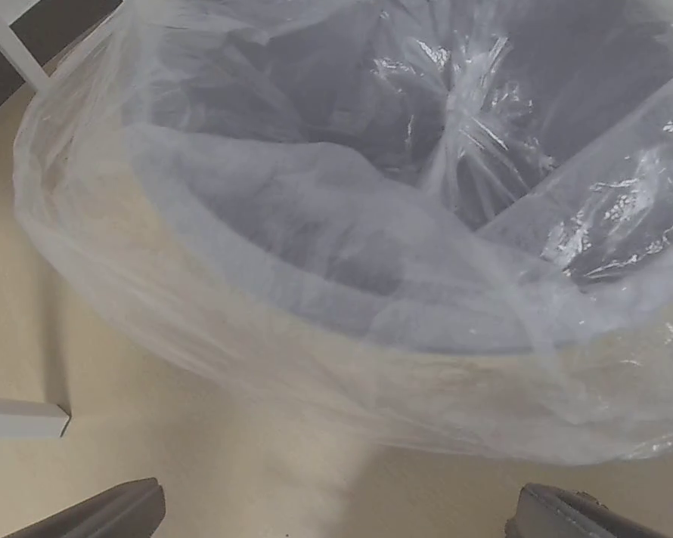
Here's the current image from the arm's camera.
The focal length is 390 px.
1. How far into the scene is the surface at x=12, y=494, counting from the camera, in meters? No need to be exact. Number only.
0.30
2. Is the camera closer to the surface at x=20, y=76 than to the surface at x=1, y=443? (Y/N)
N.
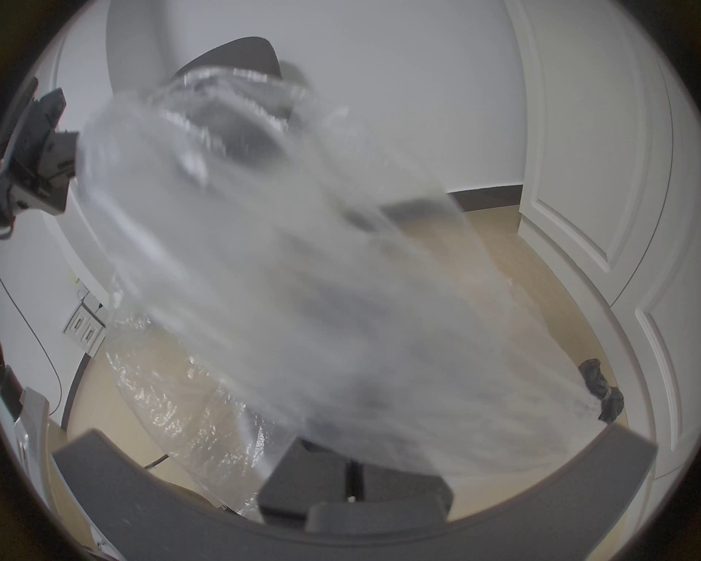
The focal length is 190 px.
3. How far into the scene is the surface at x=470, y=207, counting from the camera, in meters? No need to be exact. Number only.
0.67
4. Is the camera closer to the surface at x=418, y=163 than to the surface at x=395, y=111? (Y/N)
N.
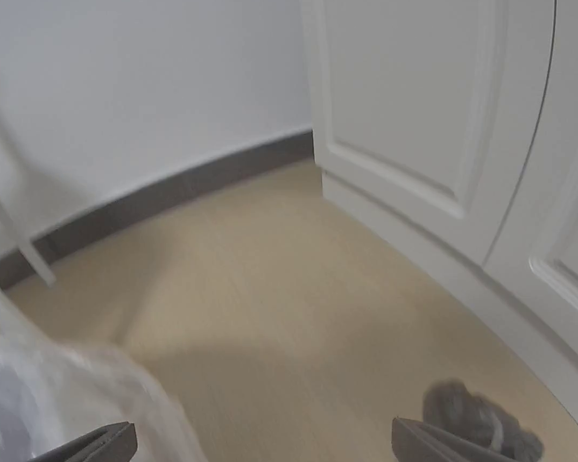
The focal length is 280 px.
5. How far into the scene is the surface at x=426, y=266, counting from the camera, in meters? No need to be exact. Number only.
0.44
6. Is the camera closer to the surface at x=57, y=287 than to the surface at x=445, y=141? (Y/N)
N.
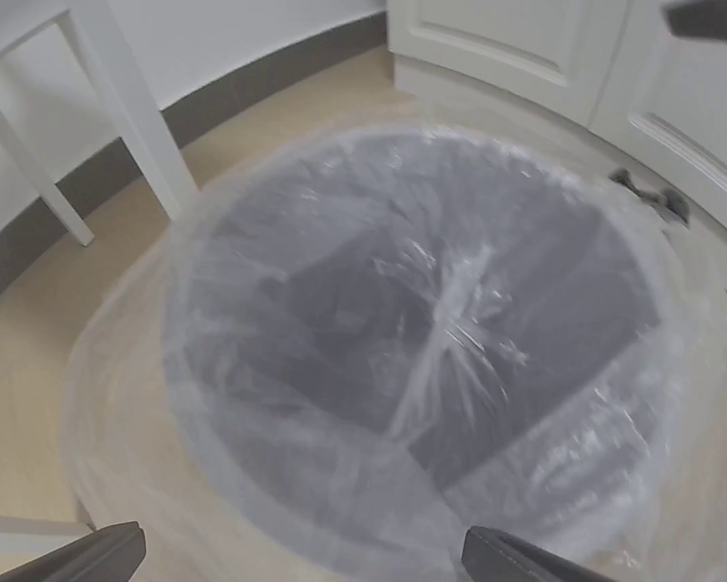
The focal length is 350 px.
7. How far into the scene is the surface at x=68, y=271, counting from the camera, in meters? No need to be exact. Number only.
0.48
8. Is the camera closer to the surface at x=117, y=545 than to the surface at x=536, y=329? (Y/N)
Y.
